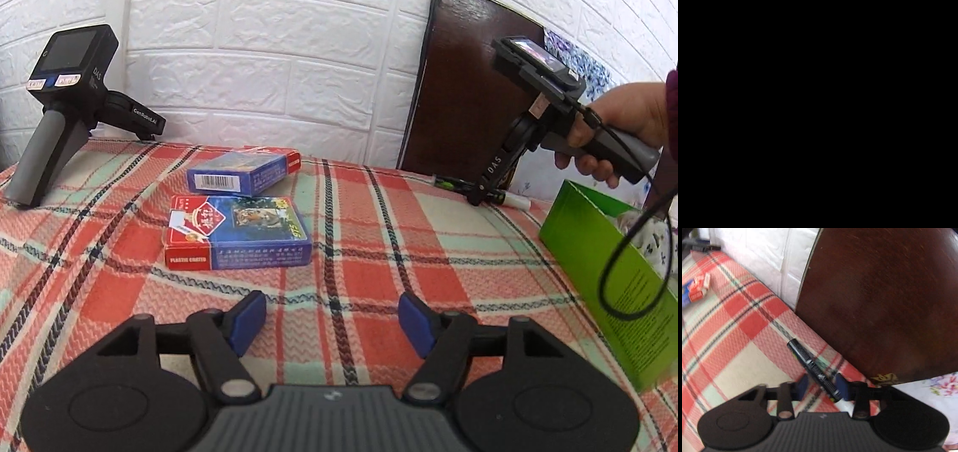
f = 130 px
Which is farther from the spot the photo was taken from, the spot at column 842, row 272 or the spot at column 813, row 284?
The spot at column 813, row 284.
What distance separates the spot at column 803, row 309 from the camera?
Approximately 6.1 inches.
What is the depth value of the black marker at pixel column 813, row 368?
Approximately 6.3 inches.
